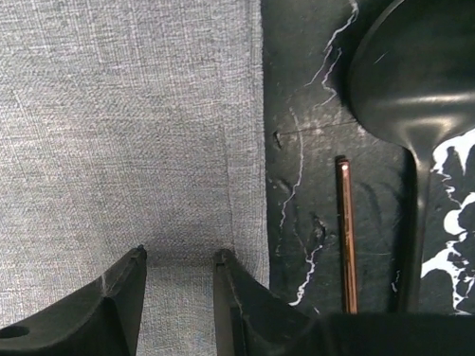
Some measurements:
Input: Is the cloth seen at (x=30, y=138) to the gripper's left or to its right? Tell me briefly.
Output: It's left for the cloth seen at (x=30, y=138).
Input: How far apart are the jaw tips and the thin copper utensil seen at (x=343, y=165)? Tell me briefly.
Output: Roughly 6.6 centimeters.
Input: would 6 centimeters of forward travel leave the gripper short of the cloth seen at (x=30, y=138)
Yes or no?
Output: No
